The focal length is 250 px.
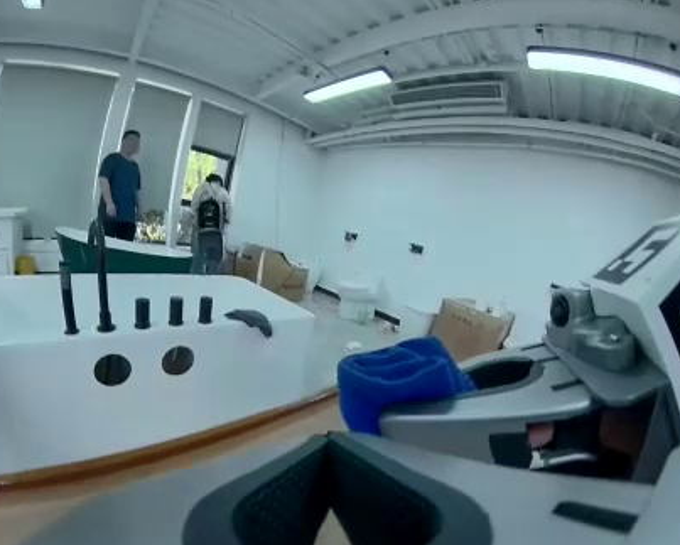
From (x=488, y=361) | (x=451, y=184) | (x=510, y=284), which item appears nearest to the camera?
(x=488, y=361)

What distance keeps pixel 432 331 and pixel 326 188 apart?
3031mm

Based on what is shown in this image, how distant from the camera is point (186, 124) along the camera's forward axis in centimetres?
294.7

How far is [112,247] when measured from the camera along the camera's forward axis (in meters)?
1.620

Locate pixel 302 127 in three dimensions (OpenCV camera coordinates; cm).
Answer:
(-59.6, -245.5, 405.5)

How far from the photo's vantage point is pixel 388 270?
3.517 metres

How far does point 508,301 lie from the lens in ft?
8.273

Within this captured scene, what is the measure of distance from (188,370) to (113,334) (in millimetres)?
273

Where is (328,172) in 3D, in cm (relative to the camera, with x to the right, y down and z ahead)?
(-19.1, -170.7, 428.7)

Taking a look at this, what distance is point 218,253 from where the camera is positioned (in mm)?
2921

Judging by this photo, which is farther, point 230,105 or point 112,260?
point 230,105

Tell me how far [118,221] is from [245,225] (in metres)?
1.848

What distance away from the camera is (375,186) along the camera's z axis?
3692 millimetres

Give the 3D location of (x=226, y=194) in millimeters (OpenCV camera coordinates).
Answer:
(-1414, -1013, 3053)

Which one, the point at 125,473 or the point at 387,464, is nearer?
the point at 387,464

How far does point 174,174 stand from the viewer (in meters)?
3.040

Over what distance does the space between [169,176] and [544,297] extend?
473.7cm

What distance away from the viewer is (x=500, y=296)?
258.4cm

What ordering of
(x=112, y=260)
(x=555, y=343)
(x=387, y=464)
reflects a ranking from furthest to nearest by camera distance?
(x=112, y=260), (x=555, y=343), (x=387, y=464)

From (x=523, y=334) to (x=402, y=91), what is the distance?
2928 millimetres

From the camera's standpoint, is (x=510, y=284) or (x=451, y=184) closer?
(x=510, y=284)

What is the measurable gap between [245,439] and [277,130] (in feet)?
14.424

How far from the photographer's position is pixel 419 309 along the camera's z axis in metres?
2.415
